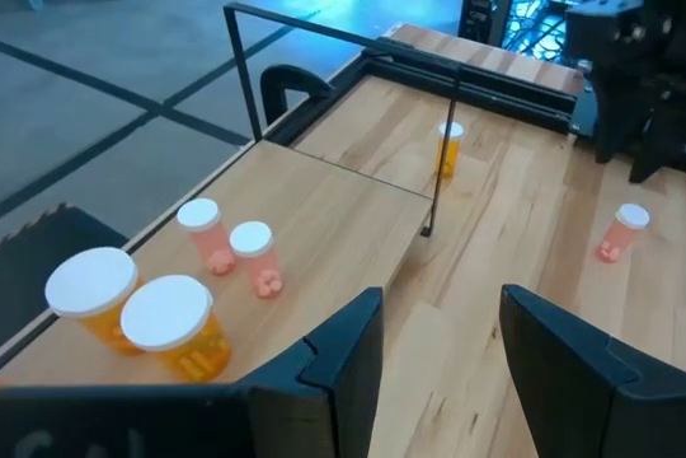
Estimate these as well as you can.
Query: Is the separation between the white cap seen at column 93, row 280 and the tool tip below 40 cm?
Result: yes
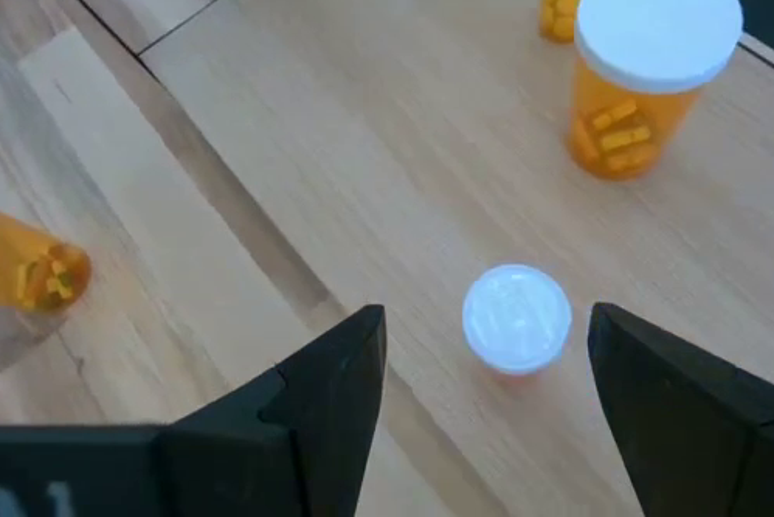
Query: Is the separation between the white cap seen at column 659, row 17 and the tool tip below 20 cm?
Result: yes
